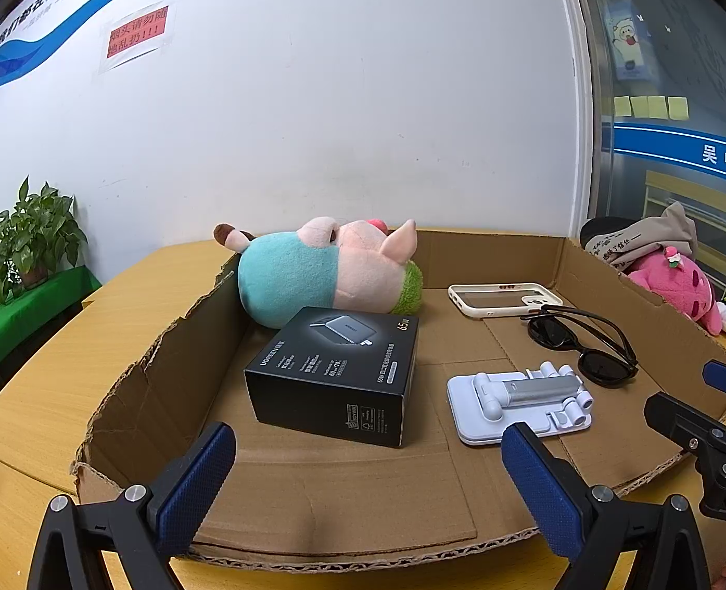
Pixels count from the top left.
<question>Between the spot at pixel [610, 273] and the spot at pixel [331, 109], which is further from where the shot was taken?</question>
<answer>spot at pixel [331, 109]</answer>
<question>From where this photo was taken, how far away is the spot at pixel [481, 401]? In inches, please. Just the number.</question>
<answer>7.6</answer>
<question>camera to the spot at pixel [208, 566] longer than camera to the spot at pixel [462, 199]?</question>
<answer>No</answer>
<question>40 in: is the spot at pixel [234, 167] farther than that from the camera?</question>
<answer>No</answer>
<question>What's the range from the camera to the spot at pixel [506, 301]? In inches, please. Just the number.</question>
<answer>14.8</answer>
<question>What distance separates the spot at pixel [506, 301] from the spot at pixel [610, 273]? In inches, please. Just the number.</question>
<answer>5.7</answer>
